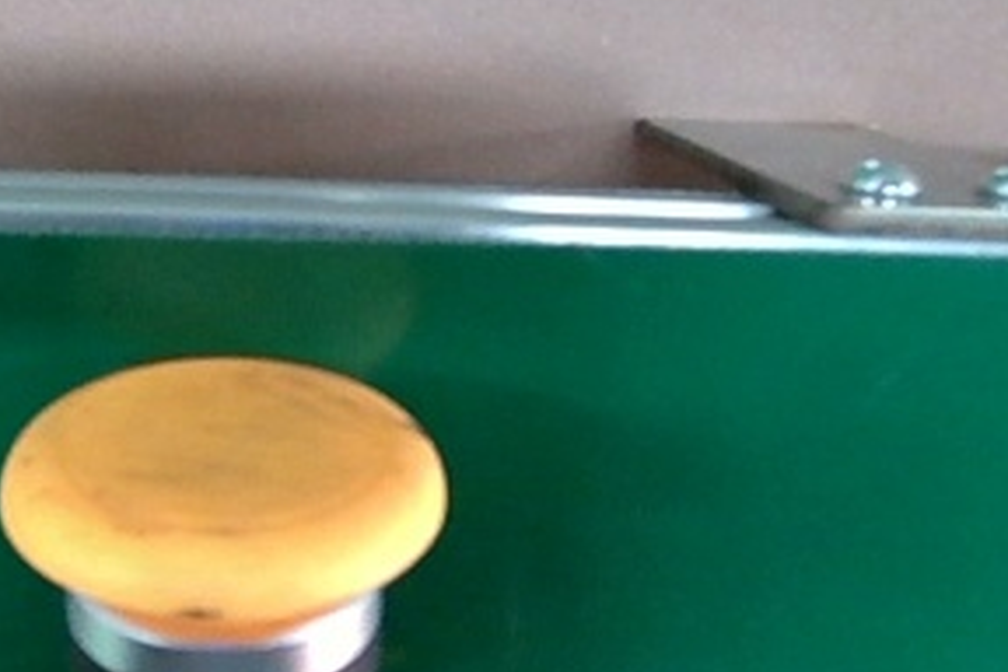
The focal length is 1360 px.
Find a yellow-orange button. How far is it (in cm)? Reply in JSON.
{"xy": [218, 498], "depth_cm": 11.9}
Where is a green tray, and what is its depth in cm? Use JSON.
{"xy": [904, 628], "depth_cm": 14.4}
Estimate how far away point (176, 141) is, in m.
0.198
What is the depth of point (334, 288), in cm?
13.2
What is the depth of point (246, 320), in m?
0.133
